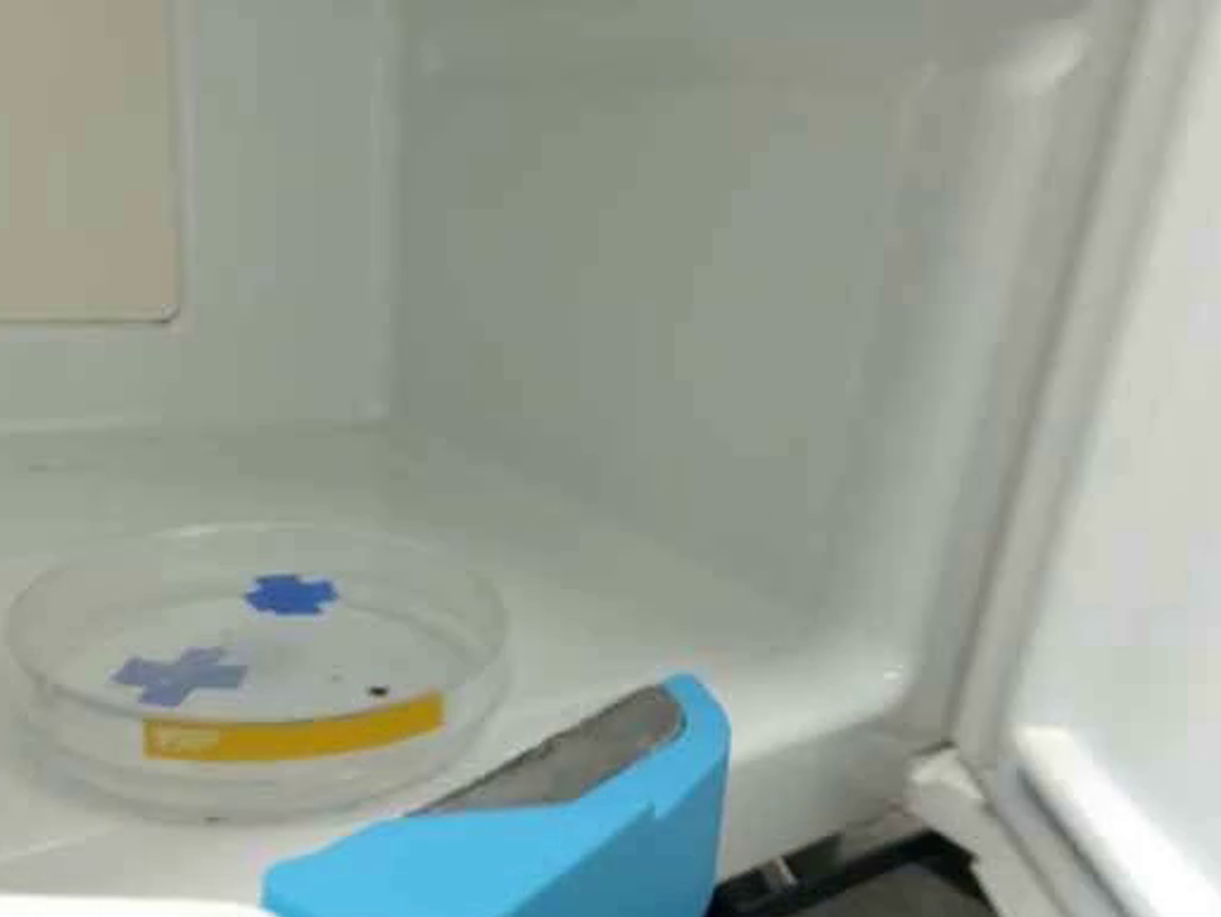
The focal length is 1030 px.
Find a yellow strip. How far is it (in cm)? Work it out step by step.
Pixel: (226, 742)
Edge pixels: (143, 747), (444, 719)
Span in pixels = sqrt((444 - 143)^2 + (747 - 719)^2) = 302 px
Physical span ≈ 4.8 cm
Distance = focal length * physical span / span in pixels = 1030 * 4.8 / 302 = 16.4 cm
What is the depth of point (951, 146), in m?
0.213
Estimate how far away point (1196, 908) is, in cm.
16.1
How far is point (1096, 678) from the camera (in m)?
0.198
